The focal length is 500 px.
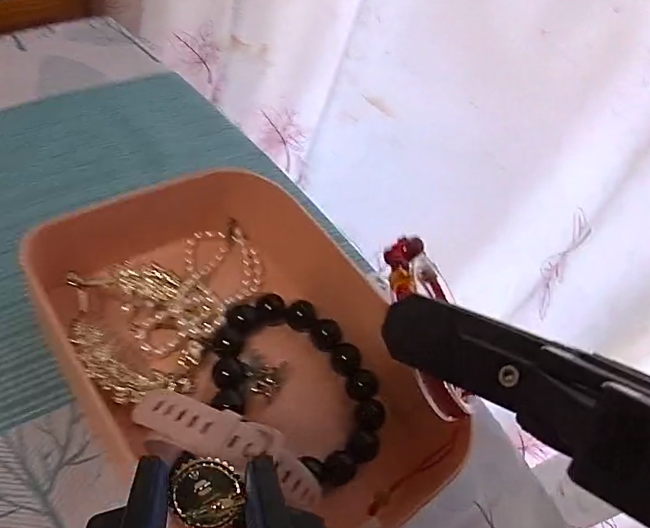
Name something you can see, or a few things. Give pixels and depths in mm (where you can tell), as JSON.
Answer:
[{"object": "pink tray", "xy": [50, 245], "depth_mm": 190}, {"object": "curtain", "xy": [508, 24], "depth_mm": 290}, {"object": "white strap", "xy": [205, 425], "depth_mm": 150}, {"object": "black bead bracelet", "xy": [303, 384]}, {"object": "round gold-rimmed dark pendant", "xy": [207, 492], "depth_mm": 110}]

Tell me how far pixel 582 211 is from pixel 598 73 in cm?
9.5

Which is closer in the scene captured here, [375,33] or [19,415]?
[19,415]

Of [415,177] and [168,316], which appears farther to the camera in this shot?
[415,177]

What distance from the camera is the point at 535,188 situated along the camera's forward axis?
1.141ft

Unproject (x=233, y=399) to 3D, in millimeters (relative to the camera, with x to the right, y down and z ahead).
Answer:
(-38, 57, 203)

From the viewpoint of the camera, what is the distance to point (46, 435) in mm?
173

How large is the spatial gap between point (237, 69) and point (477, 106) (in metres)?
0.283

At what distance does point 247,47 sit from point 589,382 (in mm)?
483

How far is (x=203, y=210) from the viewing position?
0.256 m

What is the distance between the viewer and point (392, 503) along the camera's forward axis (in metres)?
0.192

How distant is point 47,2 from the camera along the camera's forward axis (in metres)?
0.715

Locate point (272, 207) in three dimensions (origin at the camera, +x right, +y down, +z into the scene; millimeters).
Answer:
(-26, -29, 255)

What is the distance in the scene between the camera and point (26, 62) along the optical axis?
33.7 centimetres

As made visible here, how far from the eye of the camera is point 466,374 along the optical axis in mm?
119

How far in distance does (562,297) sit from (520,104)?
0.427 ft

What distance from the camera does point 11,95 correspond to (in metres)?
0.305

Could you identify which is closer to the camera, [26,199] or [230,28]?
[26,199]
